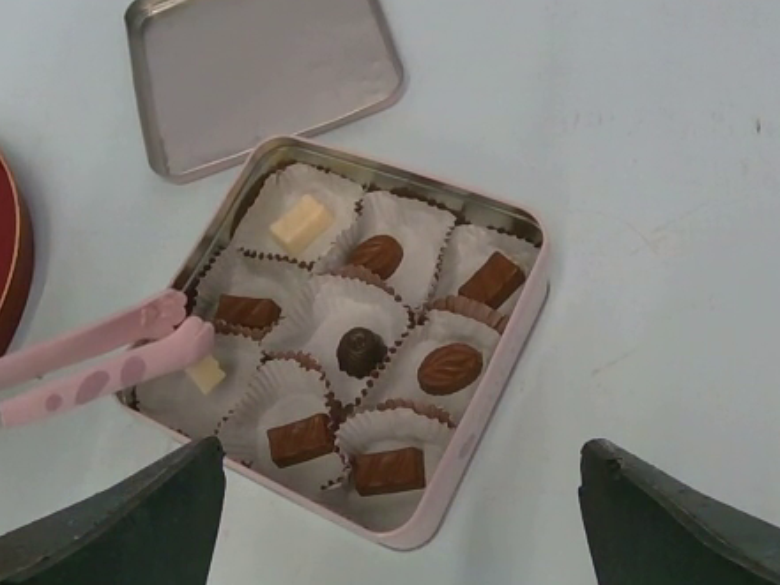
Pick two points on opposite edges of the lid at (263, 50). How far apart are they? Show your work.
True size ≈ 18.7 cm
Opposite edges: (137, 98), (379, 8)
Apparent size = √((379 − 137)² + (98 − 8)²) = 258 px
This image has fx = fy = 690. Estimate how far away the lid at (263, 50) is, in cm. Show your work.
Distance = focal length × true size / apparent size = 690 × 18.7 / 258 = 50.0 cm
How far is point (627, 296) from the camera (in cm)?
38.1
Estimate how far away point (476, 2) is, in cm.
47.7
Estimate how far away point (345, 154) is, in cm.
39.2
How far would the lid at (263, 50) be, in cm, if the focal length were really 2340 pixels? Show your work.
Distance = focal length × true size / apparent size = 2340 × 18.7 / 258 = 169.6 cm
